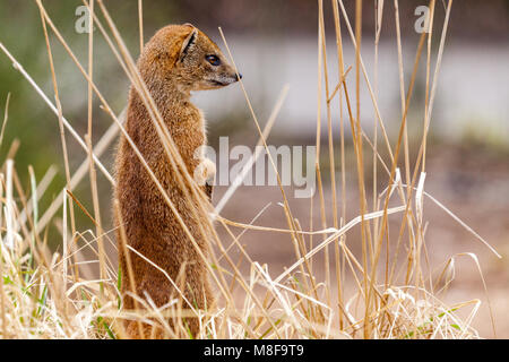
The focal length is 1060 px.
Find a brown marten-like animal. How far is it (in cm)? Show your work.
Location: (135, 184)
Edges: (146, 336), (180, 26)
Apparent span = sqrt((180 - 146)^2 + (336 - 26)^2) = 312 px
Physical span: about 26.0 cm
Depth = focal length * physical span / apparent span = 1060 * 26.0 / 312 = 88.3 cm
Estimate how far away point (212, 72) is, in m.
0.94
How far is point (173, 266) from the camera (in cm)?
85.8
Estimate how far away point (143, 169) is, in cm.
86.2
